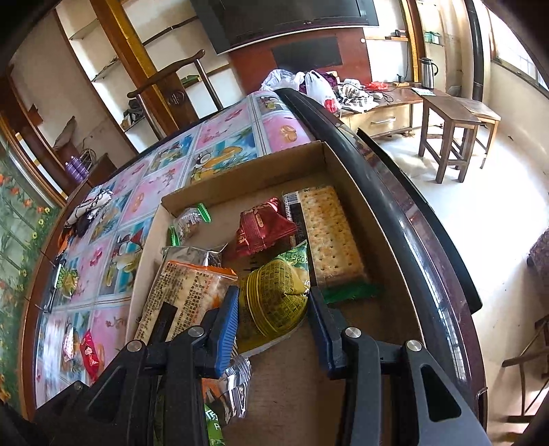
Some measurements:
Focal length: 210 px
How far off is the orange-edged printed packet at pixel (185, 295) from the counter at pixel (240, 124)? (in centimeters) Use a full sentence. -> The segment joining the counter at pixel (240, 124) and the orange-edged printed packet at pixel (185, 295) has a length of 35.9 cm.
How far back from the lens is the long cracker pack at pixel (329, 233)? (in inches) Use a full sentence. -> The z-distance from the camera to the long cracker pack at pixel (329, 233) is 5.8 in.
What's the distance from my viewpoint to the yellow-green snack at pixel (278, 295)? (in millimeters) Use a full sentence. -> Seen from the camera, the yellow-green snack at pixel (278, 295) lies at a depth of 105 mm.
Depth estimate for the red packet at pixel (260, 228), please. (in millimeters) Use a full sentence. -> Measured from the camera, the red packet at pixel (260, 228) is 152 mm away.
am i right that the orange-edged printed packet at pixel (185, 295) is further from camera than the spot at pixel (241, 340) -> Yes.
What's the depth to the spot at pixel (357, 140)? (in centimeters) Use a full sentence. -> From the lens, the spot at pixel (357, 140) is about 26.1 cm away.
